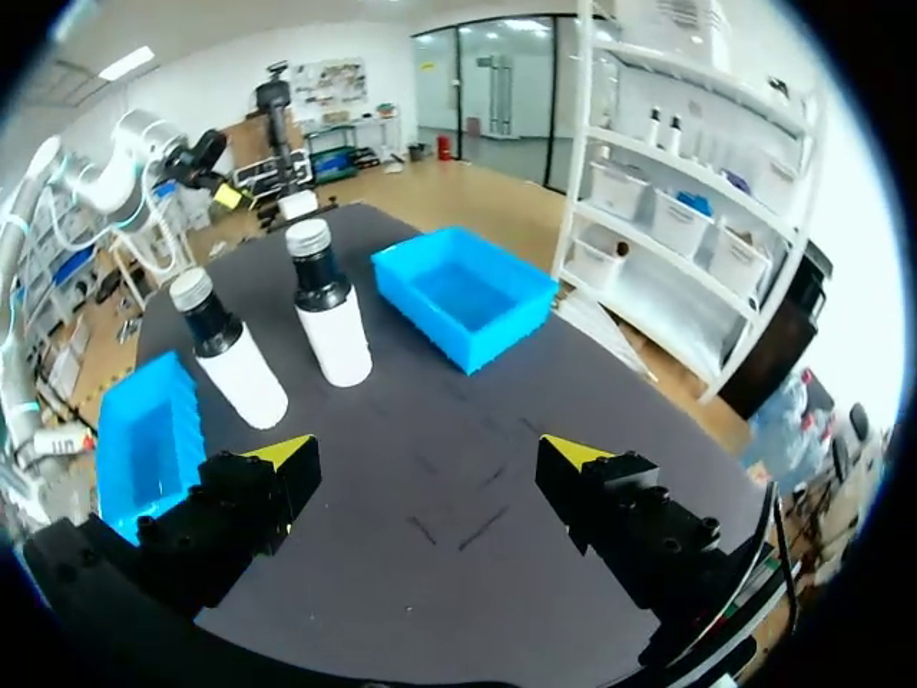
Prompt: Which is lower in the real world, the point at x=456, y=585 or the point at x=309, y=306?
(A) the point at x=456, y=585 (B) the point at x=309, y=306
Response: A

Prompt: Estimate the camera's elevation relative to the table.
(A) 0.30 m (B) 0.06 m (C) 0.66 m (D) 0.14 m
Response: A

